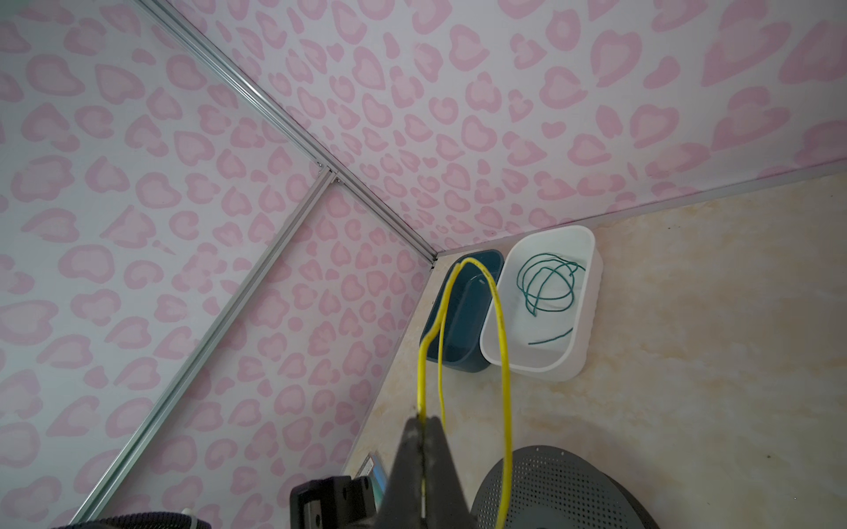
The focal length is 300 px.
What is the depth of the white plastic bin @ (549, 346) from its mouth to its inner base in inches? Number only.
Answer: 2.5
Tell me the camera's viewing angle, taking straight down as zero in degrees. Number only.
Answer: 63
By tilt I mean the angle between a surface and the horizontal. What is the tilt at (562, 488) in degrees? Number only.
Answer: 1
